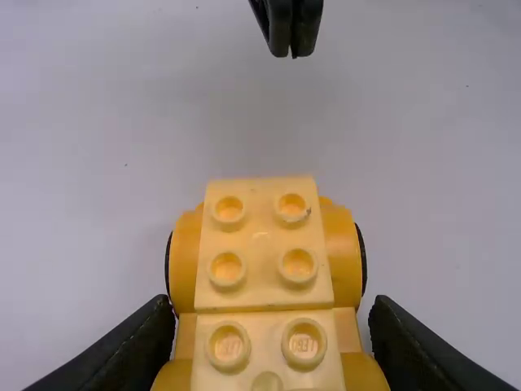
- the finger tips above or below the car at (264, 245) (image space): below
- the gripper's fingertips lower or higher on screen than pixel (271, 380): higher
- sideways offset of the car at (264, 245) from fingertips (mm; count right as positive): -1
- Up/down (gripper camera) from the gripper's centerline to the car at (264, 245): up
